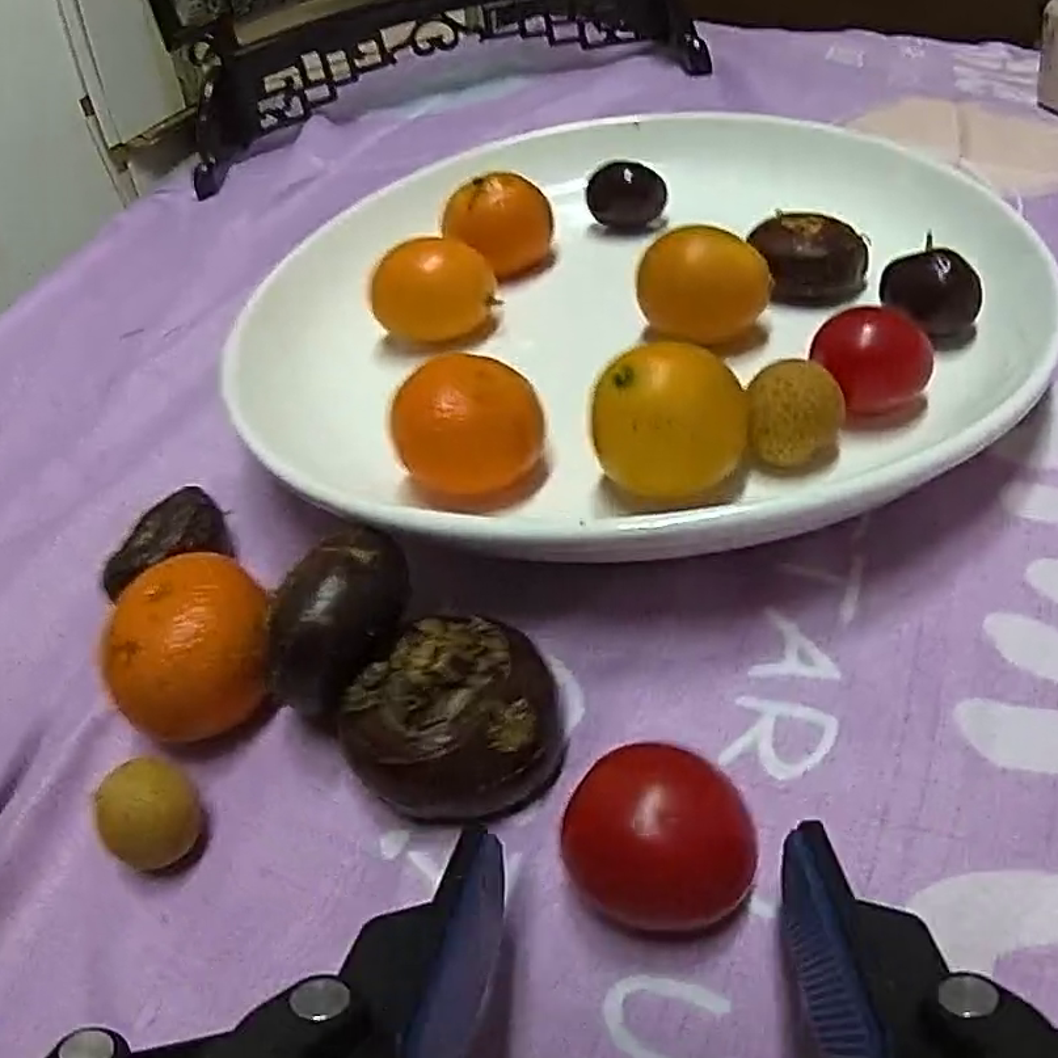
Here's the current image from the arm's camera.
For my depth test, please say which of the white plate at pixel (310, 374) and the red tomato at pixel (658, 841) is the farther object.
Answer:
The white plate.
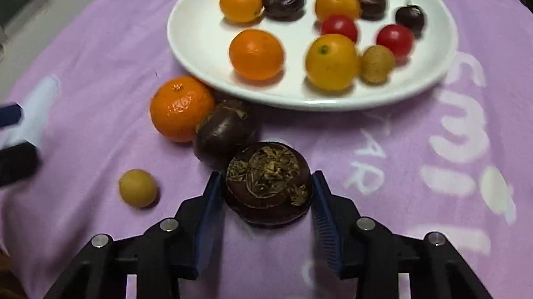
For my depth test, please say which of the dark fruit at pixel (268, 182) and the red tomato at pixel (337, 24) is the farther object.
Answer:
The red tomato.
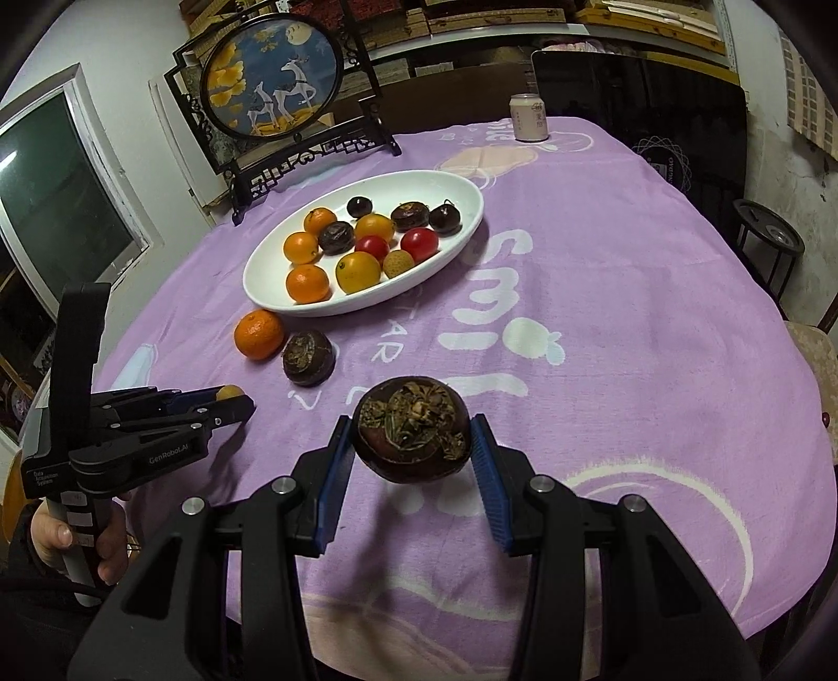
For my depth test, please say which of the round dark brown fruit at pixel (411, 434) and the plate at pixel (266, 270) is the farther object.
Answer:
The plate.
